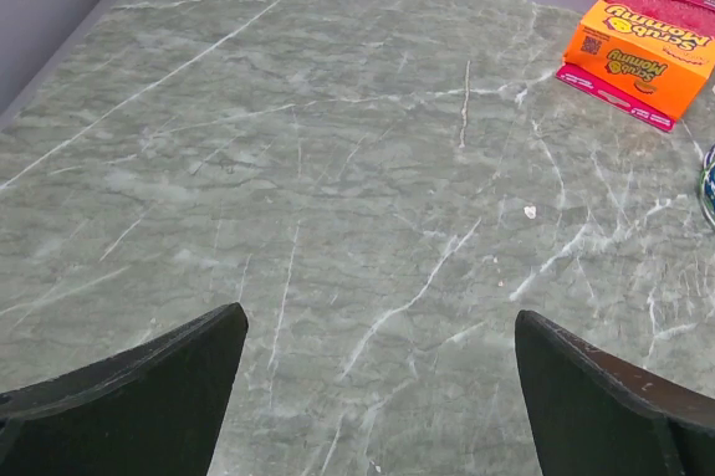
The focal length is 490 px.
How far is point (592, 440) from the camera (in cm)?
9.1
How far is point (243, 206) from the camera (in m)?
0.28
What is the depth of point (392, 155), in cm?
32.1
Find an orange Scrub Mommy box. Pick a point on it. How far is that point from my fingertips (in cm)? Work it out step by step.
Where the fingertips would meet: pixel (376, 319), depth ≈ 14.9 cm
Orange Scrub Mommy box: pixel (644, 47), depth ≈ 36.5 cm
Ahead = object depth − fingertip depth = 36.5 − 14.9 = 21.6 cm
Right of the fingertips ≈ 19.4 cm
Down from the fingertips ≈ -18.0 cm
Distance = √(ahead² + right² + down²) = √(21.6² + 19.4² + (-18.0)²) = 34.2 cm
